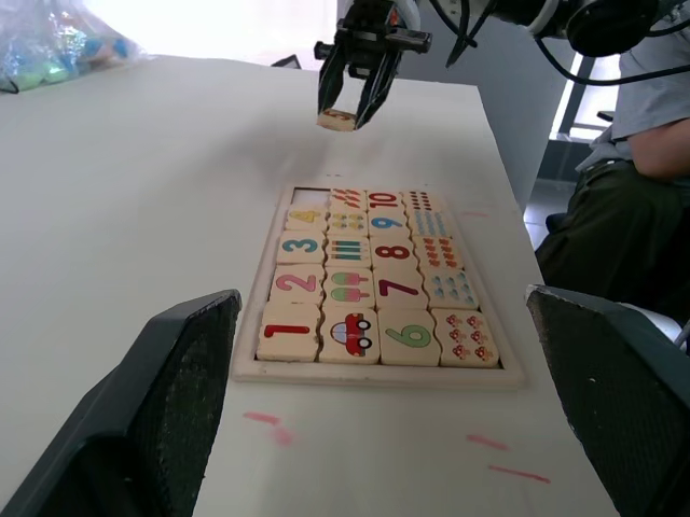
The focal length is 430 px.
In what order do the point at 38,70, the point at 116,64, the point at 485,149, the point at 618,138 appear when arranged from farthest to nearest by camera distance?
the point at 618,138 → the point at 116,64 → the point at 38,70 → the point at 485,149

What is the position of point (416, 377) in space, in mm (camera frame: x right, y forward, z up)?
(31, 186, -53)

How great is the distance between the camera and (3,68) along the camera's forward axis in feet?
1.67

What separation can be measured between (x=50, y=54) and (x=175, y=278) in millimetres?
523

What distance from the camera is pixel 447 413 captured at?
17.5 centimetres

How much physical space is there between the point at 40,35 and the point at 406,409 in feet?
2.27

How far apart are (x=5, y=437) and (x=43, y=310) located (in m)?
0.07

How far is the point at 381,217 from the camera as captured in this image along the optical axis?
305mm

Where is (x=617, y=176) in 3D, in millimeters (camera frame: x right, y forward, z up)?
(550, 851, 165)

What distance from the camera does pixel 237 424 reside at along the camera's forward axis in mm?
163

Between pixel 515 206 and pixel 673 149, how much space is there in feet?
2.24

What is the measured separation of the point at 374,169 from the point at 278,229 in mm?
141

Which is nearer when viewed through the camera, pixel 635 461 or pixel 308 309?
pixel 635 461

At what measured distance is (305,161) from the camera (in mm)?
394

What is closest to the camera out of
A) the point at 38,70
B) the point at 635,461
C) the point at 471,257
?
the point at 635,461

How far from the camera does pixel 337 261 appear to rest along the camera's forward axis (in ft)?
0.84

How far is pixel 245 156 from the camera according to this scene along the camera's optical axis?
391 mm

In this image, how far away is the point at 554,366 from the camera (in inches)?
3.51

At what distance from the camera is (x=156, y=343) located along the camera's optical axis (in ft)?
0.22

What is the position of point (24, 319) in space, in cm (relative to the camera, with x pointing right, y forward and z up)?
(-15.4, 20.0, -3.0)

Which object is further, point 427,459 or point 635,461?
point 427,459

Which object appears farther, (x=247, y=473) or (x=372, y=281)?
(x=372, y=281)

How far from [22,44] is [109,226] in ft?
1.47
